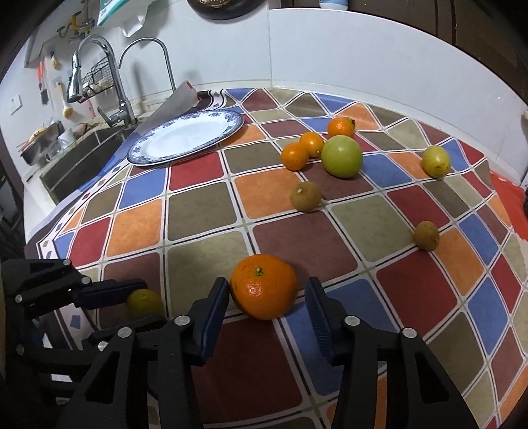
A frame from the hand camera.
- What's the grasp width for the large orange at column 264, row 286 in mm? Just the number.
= 40
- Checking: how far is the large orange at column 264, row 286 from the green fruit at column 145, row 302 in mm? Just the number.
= 78
